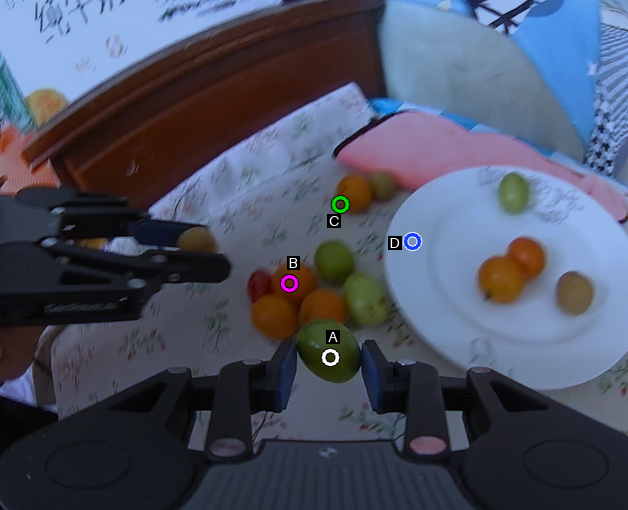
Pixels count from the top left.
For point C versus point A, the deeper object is point C.
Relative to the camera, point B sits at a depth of 23 cm.
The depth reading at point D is 24 cm.
